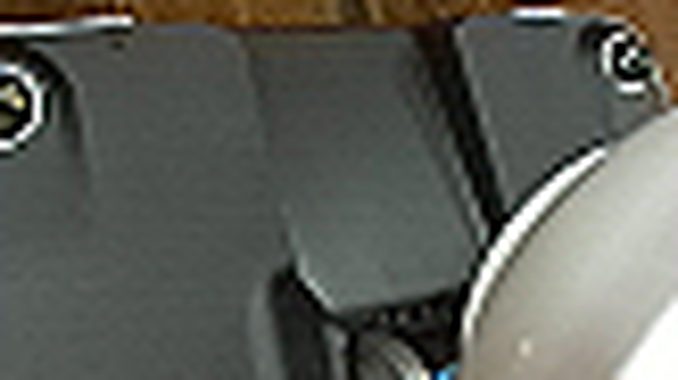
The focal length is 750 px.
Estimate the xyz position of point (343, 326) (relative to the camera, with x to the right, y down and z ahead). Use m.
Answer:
(0.003, 0.097, 0.531)

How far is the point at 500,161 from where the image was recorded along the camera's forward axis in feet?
2.043

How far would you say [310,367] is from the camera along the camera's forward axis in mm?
481

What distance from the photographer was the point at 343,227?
56.2cm

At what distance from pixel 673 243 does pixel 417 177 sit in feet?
1.624

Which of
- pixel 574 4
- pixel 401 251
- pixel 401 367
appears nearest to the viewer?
pixel 401 367

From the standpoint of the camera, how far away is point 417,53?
0.644 m

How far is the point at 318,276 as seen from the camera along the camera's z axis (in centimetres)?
53.7

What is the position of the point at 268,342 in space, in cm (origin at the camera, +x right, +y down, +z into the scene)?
(-4.5, 9.7, 47.6)

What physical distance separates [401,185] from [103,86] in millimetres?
243

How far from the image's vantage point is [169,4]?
813mm

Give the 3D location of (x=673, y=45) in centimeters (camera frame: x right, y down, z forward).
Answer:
(52.0, -22.5, 117.2)

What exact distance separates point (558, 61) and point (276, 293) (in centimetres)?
35.6

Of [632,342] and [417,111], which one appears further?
[417,111]

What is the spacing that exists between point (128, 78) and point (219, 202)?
9.9 centimetres

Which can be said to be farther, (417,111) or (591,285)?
(417,111)

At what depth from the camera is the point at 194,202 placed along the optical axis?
482 millimetres

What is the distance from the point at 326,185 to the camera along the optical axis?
0.565 m

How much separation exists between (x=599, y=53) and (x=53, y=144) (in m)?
0.489

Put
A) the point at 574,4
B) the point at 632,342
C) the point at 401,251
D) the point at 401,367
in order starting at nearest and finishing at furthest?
the point at 632,342, the point at 401,367, the point at 401,251, the point at 574,4

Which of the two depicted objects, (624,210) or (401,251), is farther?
(401,251)

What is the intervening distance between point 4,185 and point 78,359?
11.2 centimetres

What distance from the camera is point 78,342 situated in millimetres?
441
